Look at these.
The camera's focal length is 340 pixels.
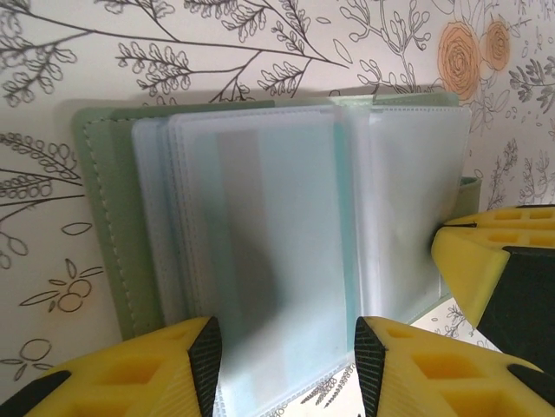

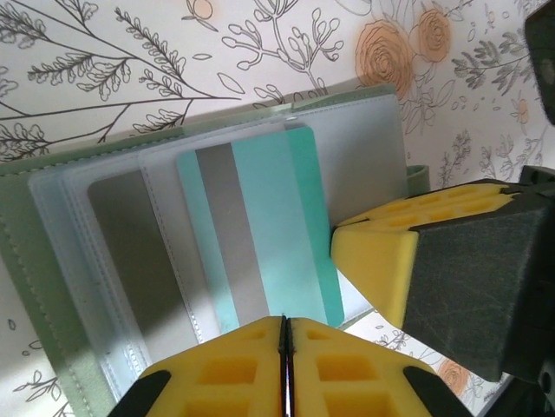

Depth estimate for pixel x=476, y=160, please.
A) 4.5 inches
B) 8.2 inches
B) 8.2 inches
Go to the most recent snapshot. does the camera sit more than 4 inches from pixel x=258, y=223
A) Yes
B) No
A) Yes
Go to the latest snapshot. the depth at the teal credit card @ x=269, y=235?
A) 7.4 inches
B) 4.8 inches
B) 4.8 inches
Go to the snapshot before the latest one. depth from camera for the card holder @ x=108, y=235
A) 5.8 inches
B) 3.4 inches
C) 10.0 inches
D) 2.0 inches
B) 3.4 inches
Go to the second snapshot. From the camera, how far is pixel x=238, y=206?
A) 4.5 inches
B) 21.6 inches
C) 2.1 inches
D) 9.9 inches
A) 4.5 inches
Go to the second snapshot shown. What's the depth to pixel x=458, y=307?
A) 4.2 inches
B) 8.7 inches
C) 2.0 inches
A) 4.2 inches
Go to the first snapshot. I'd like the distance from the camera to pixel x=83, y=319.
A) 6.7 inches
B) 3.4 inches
B) 3.4 inches
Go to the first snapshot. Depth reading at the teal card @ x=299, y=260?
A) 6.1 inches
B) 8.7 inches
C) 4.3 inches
C) 4.3 inches
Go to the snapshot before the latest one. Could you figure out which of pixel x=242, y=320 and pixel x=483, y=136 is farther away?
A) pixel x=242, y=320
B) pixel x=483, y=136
B) pixel x=483, y=136
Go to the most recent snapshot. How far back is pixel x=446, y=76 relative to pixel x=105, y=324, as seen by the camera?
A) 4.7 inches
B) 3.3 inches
B) 3.3 inches
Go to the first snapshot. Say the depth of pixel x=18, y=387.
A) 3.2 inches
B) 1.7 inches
A) 3.2 inches
